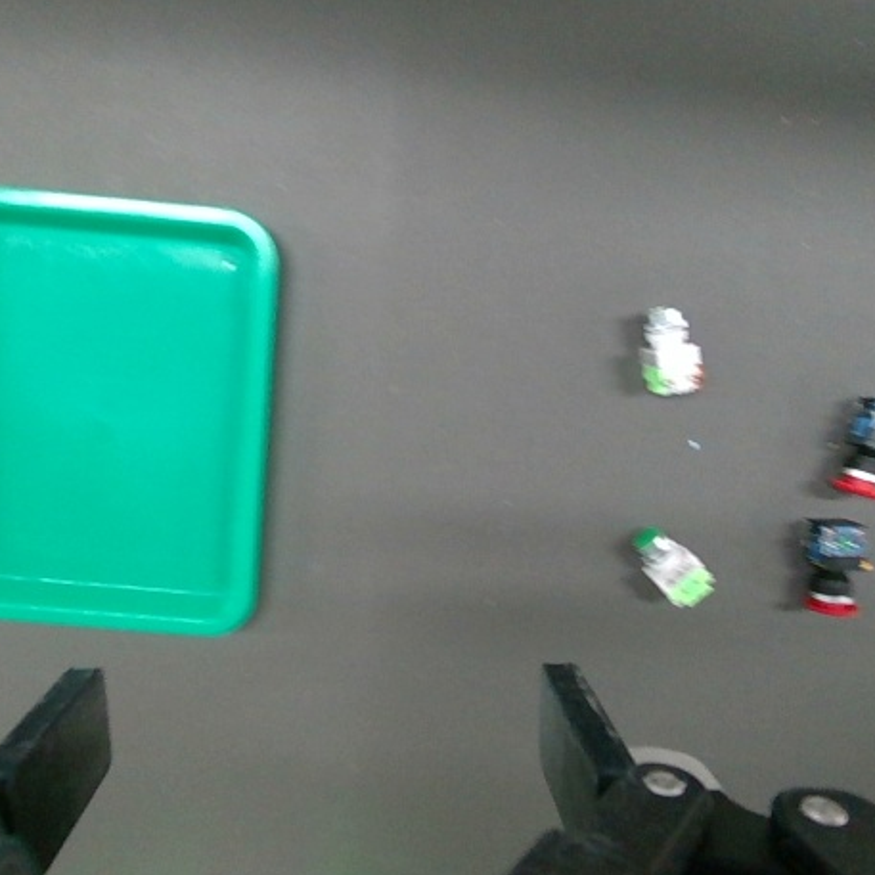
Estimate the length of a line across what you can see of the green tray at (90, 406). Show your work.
Real span ≈ 33.5 cm
Edge pixels: (70, 624), (101, 198)
Span in the image = √((101 − 70)² + (624 − 198)²) = 427 px
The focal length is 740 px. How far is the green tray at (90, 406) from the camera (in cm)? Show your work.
Distance = focal length × real span ÷ span in the image = 740 × 33.5 ÷ 427 = 58.1 cm
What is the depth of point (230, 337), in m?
0.581
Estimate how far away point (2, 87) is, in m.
0.547
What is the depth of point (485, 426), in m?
0.598
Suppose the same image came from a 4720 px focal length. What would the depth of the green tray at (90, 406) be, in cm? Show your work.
Distance = focal length × real span ÷ span in the image = 4720 × 33.5 ÷ 427 = 370.3 cm
